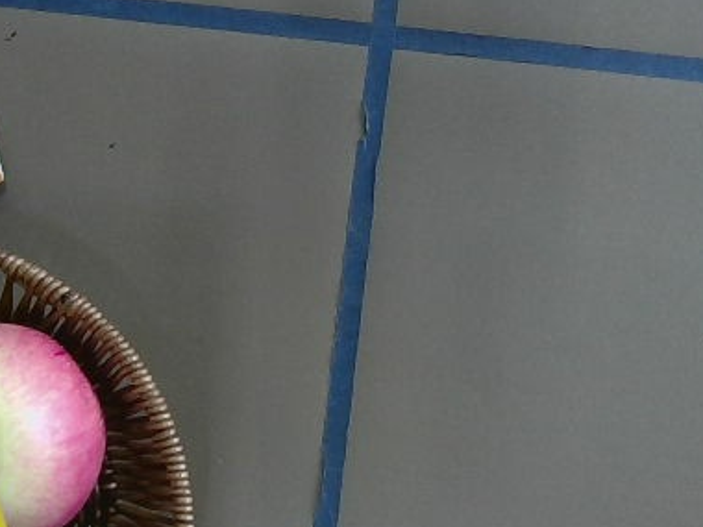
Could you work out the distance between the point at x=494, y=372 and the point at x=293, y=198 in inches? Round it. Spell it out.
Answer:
Four inches
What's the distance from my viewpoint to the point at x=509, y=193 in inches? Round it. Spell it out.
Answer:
Fifteen inches
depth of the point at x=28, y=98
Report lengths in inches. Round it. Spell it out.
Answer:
Fourteen inches
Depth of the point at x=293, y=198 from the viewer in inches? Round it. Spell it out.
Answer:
Fourteen inches
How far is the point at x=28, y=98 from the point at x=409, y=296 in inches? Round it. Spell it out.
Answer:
Seven inches
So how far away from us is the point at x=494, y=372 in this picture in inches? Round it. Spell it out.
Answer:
Fourteen inches
